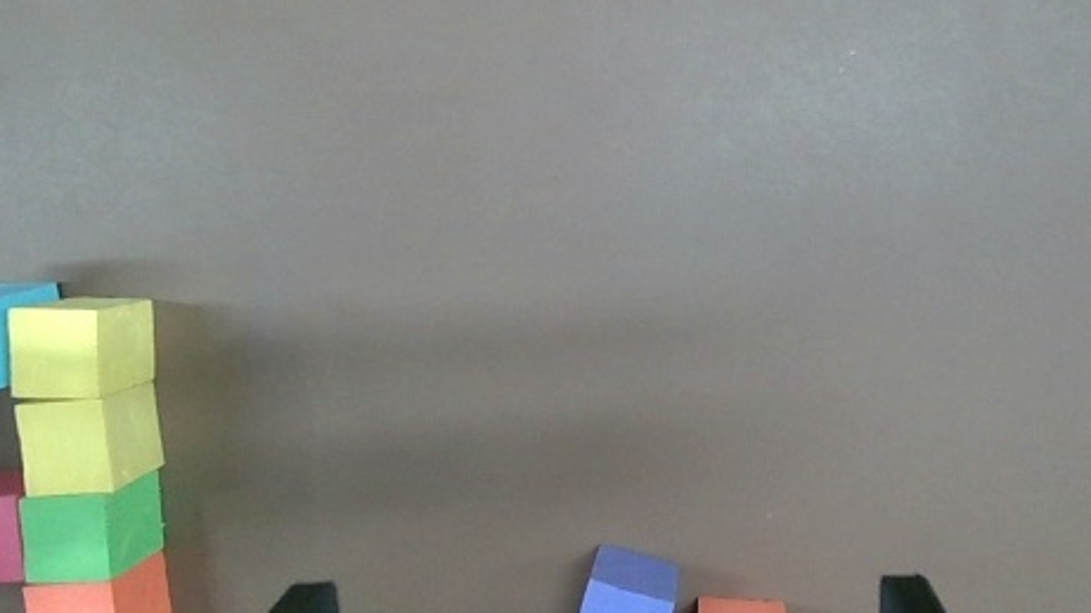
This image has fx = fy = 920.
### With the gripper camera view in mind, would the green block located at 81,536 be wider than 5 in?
No

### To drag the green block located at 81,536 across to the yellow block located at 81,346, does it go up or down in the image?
up

